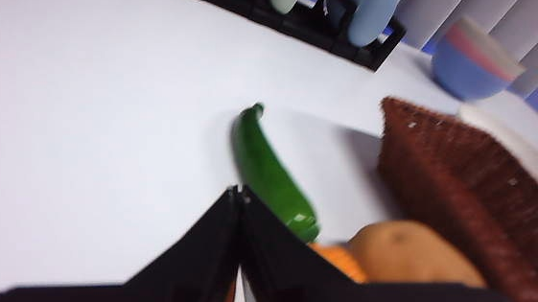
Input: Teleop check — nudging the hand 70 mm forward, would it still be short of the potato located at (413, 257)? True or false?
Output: true
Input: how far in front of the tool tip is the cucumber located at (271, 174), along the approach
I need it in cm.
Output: Roughly 15.1 cm.
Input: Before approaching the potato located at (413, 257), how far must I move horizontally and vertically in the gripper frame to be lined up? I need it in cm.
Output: The sideways and vertical offset from the gripper's axis to the potato located at (413, 257) is 10.6 cm to the right and 10.3 cm down.
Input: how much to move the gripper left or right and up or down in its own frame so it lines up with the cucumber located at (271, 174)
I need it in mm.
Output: Move 23 mm to the right and 74 mm down.
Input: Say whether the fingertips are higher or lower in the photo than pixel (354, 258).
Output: In the photo, the fingertips appear higher than pixel (354, 258).
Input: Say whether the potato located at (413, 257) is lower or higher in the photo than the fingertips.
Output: In the photo, the potato located at (413, 257) appears lower than the fingertips.
